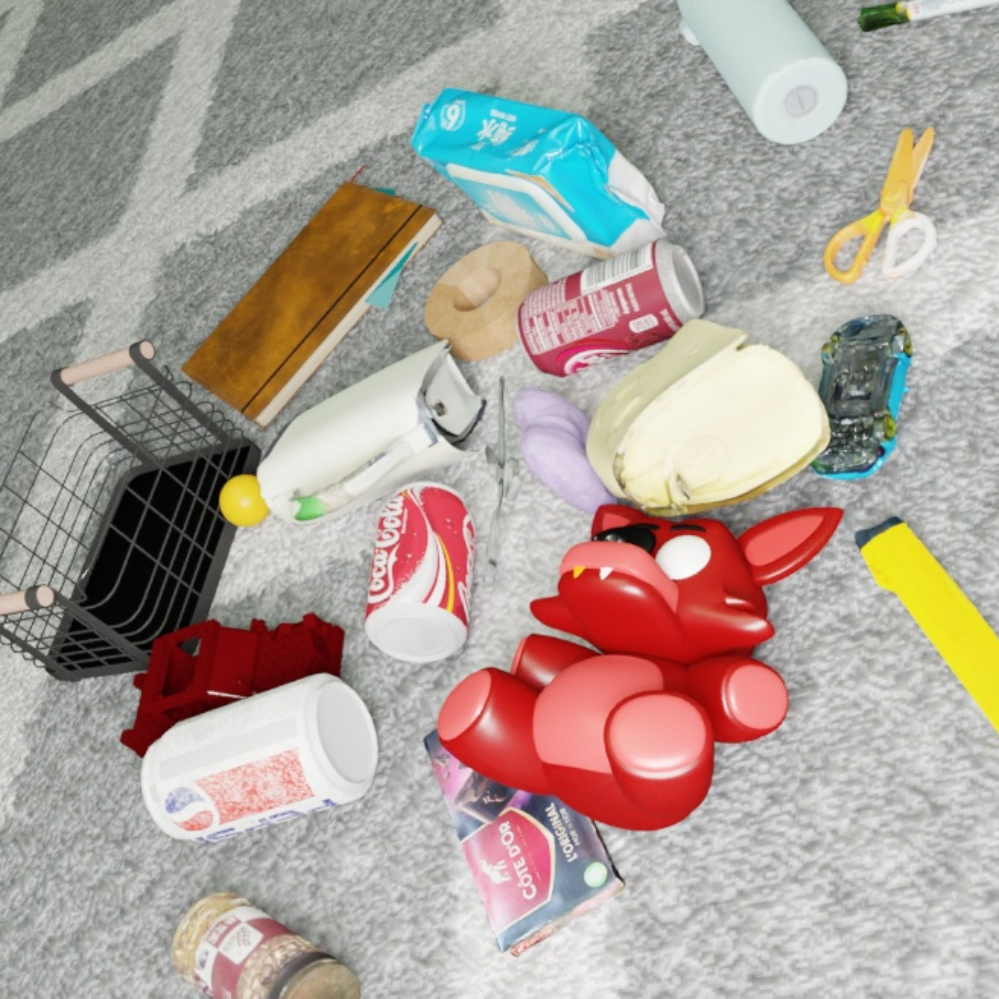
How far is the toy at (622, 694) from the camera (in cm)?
72.3
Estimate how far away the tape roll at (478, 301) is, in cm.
104.6
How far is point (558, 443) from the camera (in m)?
0.853
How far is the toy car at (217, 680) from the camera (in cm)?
94.5
